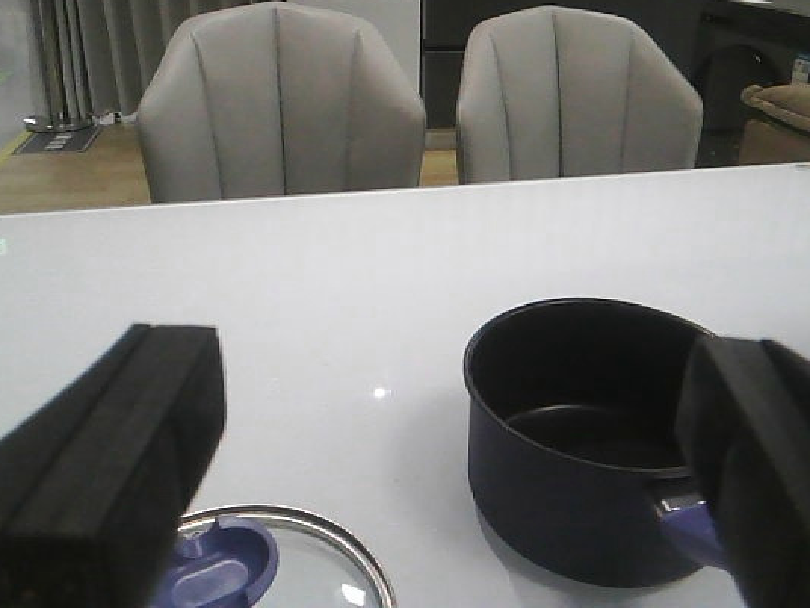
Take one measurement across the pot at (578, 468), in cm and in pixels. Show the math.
Physical size ≈ 17.2 cm
Edges: (577, 578), (588, 299)
Apparent size = √((588 − 577)² + (578 − 299)²) = 279 px
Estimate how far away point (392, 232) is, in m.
0.82
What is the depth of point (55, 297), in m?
0.66
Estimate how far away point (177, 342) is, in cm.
9.8
